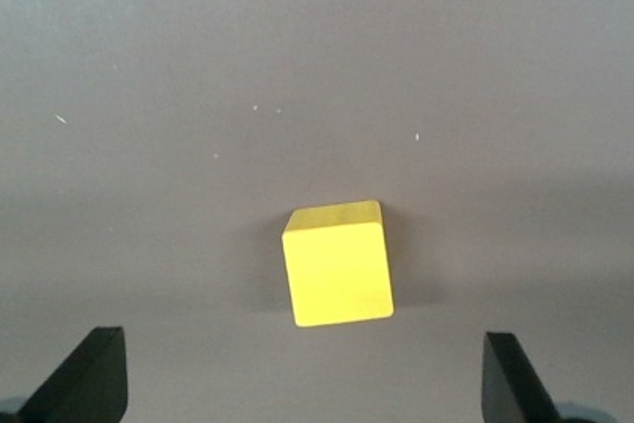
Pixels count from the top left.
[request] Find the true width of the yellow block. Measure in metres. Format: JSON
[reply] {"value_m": 0.049}
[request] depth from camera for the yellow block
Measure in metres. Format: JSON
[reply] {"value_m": 0.295}
